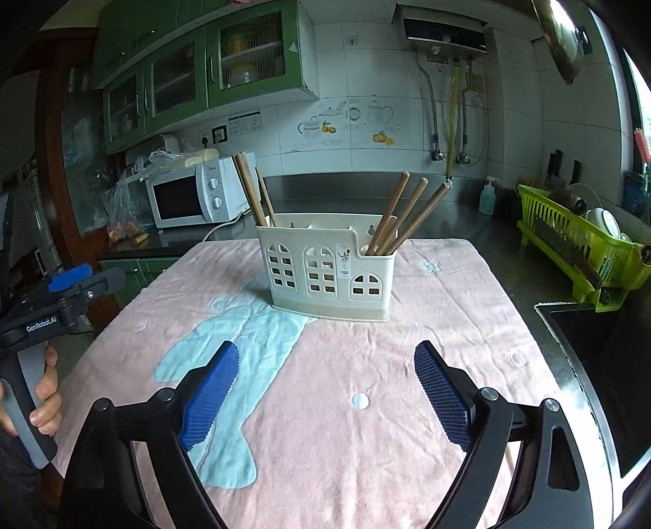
Question: What distance separates the spot at pixel (245,224) from the soap bottle at (486,198) (inches)? No need to be exact. Tell me briefly.
Answer: roughly 38 inches

Question: What distance separates the spot at pixel (486,228) from the spot at pixel (484,373) (inches)? No need to be exact. Tell me briefly.
Answer: roughly 26 inches

Question: What distance separates the spot at pixel (244,409) from the spot at pixel (425,195) (inches)? No need to be exact. Tell me briefly.
Answer: roughly 43 inches

Question: What distance separates the spot at pixel (306,280) from the spot at pixel (252,380) (inches)? No need to be exact. Tell me briefly.
Answer: roughly 6 inches

Question: Is the spot at pixel (486,228) nearer than 40 inches to the camera or not?
Answer: Yes

Question: is the spot at pixel (252,380) nearer to camera compared to the soap bottle at (486,198)
Answer: Yes

Question: What is the distance between the camera and the spot at pixel (306,280) (inches)? No need to be exact. Tell me briefly.
Answer: Approximately 14 inches.

